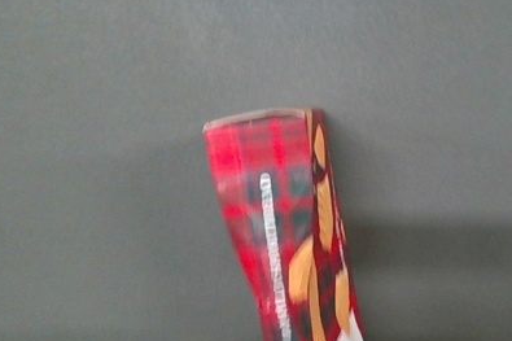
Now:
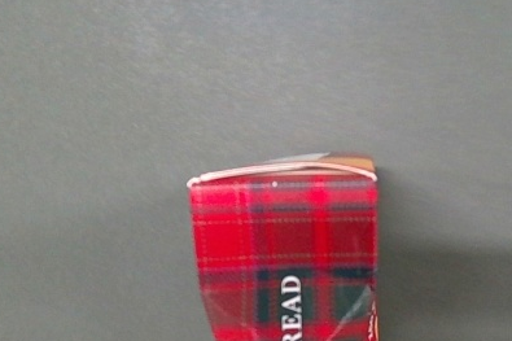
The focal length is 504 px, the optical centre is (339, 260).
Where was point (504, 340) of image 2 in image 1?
[471, 265]
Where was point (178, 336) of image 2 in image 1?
[222, 265]
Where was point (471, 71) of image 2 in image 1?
[445, 59]
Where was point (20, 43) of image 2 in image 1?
[99, 39]
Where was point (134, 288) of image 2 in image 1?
[188, 229]
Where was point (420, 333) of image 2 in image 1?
[407, 261]
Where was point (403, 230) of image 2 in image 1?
[394, 181]
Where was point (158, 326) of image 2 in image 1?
[207, 257]
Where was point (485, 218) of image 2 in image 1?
[456, 172]
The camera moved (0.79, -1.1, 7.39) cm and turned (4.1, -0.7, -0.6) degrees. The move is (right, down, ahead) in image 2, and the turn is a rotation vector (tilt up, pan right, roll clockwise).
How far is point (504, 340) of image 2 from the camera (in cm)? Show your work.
Same point in image 1: (471, 265)
Lens distortion: small
Without the rotation = (471, 265) rotated by (-4.1, 0.7, 0.6) degrees = (478, 303)
Shift in y = 303 − 340 = -37 px
Pixels from centre = 303 − 260 = 43 px
Depth = (focal length × move down − pixels from centre × move ahead) ÷ shift = (504 × (-1.1) − 43 × 7.39) ÷ (-37) = (-554.4 − 317.77) ÷ (-37) = -872.17 ÷ (-37) = 23.6 cm
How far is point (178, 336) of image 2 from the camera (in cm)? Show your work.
Same point in image 1: (222, 265)
Lens distortion: small
Without the rotation = (222, 265) rotated by (-4.1, 0.7, 0.6) degrees = (228, 300)
Shift in x = 228 − 178 = 50 px
Pixels from centre = 228 − 339 = -111 px
Depth = (focal length × move right − pixels from centre × move ahead) ÷ shift = (504 × 0.79 − (-111) × 7.39) ÷ 50 = (398.16 − (-820.29)) ÷ 50 = 1218.45 ÷ 50 = 24.4 cm
